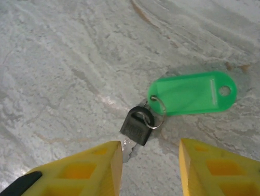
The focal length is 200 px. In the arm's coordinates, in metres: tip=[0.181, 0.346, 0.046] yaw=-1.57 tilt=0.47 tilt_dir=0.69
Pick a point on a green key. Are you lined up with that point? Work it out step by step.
Green key: pixel (192, 93)
Spot straight below the gripper: (165, 128)
Gap right in the picture ~ 0.016 m
Gap up in the picture ~ 0.022 m
Picture right, in the arm's axes = (cos(yaw), sin(yaw)) = (cos(-1.57), sin(-1.57)) = (0.001, -1.000)
Picture up, in the arm's axes = (-sin(yaw), cos(yaw)) = (1.000, 0.001)
Move = gap right * picture right + gap up * picture up = 0.016 * (0.001, -1.000) + 0.022 * (1.000, 0.001) = (0.022, -0.016) m
Target = tip + move = (0.181, 0.346) + (0.022, -0.016) = (0.203, 0.330) m
Distance to move = sqrt(0.022**2 + (-0.016)**2) = 0.027 m
Lined up (within 0.02 m)? 0.027 >= 0.02, so no
